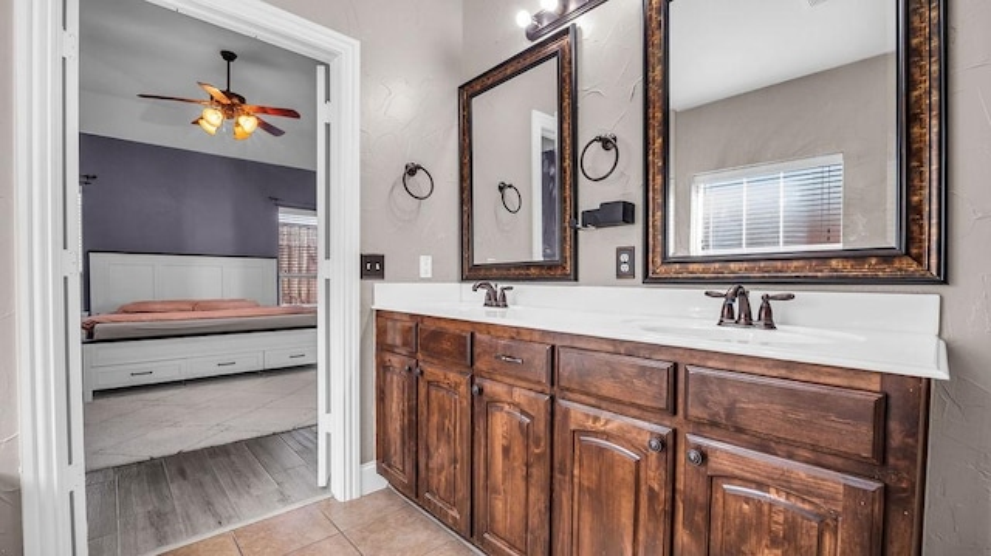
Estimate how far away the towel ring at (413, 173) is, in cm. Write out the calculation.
Opposite edges: (418, 163), (418, 200)
Real span ≈ 18.8 cm
Span in the image = 200 - 163 = 37 px
Focal length ≈ 450 px
Depth = focal length * real span / span in the image = 450 * 18.8 / 37 = 228.6 cm
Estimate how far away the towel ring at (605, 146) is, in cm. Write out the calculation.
Opposite edges: (598, 134), (598, 182)
Real span ≈ 18.5 cm
Span in the image = 182 - 134 = 48 px
Depth = focal length * real span / span in the image = 450 * 18.5 / 48 = 173.4 cm
